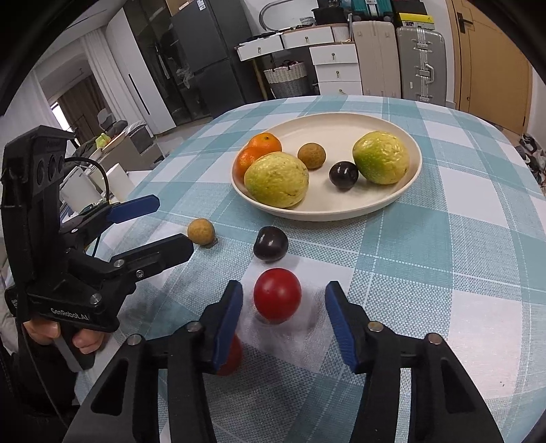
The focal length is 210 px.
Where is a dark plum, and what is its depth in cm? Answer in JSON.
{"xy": [270, 244], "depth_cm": 15.1}
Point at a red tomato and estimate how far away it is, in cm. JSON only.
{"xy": [277, 295], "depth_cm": 11.7}
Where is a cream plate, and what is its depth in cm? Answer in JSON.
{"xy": [341, 116], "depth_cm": 25.4}
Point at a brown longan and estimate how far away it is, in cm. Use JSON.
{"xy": [201, 232], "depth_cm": 17.9}
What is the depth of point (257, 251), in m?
0.154
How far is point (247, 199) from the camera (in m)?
0.172
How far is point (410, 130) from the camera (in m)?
0.245
